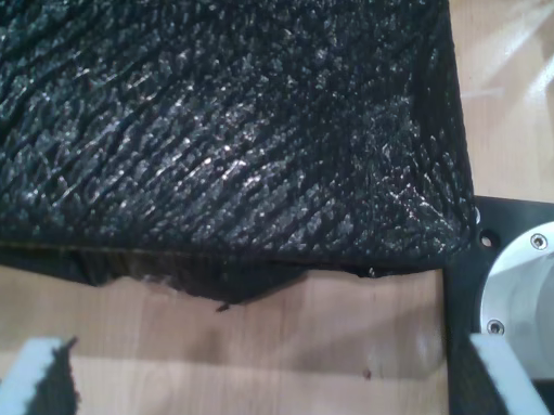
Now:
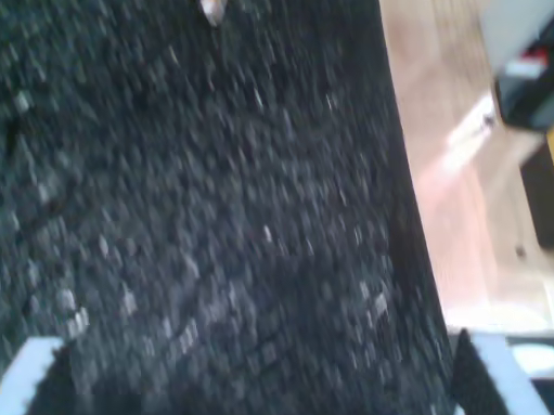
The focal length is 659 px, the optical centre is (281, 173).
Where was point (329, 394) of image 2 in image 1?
[331, 225]
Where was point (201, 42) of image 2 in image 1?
out of view
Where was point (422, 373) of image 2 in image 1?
[437, 213]
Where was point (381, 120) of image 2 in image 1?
out of view
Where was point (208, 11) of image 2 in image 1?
out of view
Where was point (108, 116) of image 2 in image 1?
out of view
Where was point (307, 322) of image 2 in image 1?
[315, 154]
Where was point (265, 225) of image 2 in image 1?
[278, 59]
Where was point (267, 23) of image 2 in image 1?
out of view
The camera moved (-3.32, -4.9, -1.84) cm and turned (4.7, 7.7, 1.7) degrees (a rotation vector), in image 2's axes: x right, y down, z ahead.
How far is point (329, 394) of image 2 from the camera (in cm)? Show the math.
Same point in image 1: (331, 225)
Lens distortion: small
Without the rotation = (331, 225) rotated by (-4.7, -7.7, -1.7) degrees = (245, 280)
Parallax in y = 280 − 394 = -114 px
Pixels from centre = 280 − 173 = 107 px
Depth = (focal length × move down − pixels from centre × move ahead) ÷ parallax = (659 × (-4.9) − 107 × (-1.84)) ÷ (-114) = (-3229.1 − (-196.88)) ÷ (-114) = -3032.22 ÷ (-114) = 26.6 cm
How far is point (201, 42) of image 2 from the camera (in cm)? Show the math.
Same point in image 1: out of view, so can't triangulate
Depth ≈ 35.9 cm
